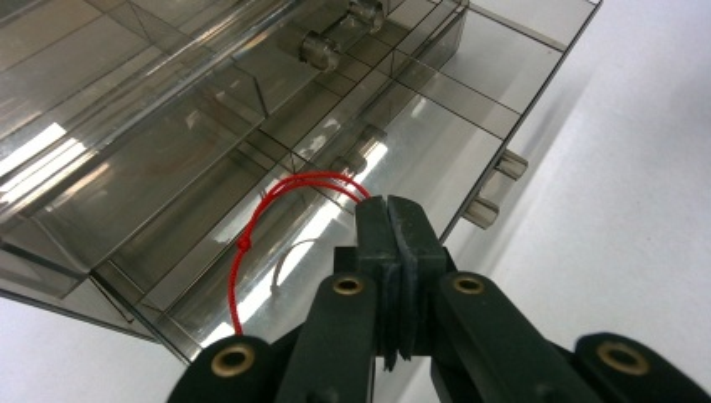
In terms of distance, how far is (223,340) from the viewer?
0.200ft

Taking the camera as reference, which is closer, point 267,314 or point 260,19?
point 260,19

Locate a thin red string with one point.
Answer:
(245,240)

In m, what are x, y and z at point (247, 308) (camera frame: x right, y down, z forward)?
(-0.050, 0.049, 0.167)

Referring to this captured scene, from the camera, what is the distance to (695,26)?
0.262 m

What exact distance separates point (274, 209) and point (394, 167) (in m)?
0.070

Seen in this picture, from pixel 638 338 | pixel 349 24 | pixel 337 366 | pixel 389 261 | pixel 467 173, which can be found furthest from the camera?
pixel 467 173

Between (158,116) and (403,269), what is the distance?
0.070m

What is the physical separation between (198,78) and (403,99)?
14.5cm

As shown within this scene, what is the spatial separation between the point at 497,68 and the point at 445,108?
2.09 inches

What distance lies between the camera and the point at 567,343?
0.160m

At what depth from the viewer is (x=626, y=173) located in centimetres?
20.2

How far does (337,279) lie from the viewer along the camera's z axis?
7.4cm

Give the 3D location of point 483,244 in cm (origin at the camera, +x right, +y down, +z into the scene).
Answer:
(6.4, 2.1, 18.3)

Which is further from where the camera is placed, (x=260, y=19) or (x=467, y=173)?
(x=467, y=173)

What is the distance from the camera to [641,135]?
0.215 meters

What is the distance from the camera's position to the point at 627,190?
0.645 ft

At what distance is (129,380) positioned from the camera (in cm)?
15.4
